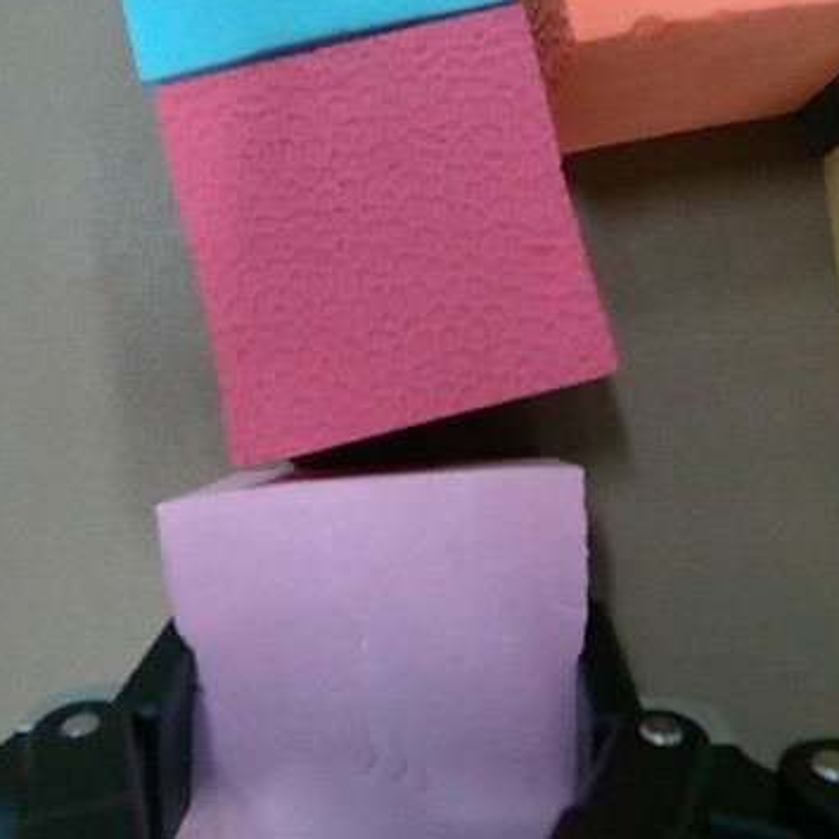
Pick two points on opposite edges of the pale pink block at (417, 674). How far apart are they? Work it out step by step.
Real size ≈ 5.4 cm
Edges: (201, 683), (575, 669)
Size in pixels = √((575 − 201)² + (683 − 669)²) = 374 px
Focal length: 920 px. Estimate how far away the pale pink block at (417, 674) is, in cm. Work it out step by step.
Distance from the camera = focal length × real size / size in pixels = 920 × 5.4 / 374 = 13.3 cm
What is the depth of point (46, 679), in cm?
18.7
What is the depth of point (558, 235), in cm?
13.9
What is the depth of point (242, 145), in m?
0.140
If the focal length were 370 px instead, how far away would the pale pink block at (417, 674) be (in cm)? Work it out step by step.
Distance from the camera = focal length × real size / size in pixels = 370 × 5.4 / 374 = 5.3 cm
